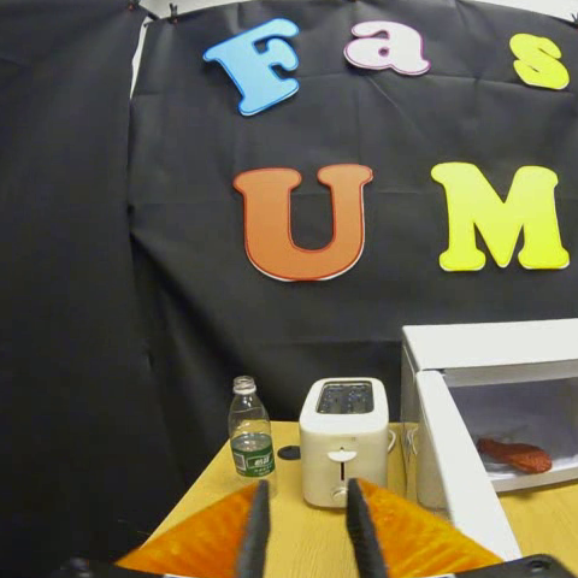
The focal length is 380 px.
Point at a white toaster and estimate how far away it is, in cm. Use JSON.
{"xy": [342, 440], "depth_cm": 45.7}
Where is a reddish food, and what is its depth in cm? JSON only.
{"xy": [514, 456], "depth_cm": 48.2}
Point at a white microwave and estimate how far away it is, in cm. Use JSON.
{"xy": [542, 397], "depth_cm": 61.3}
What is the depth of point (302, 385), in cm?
84.9
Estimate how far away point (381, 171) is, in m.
0.821
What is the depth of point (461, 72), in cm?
77.0
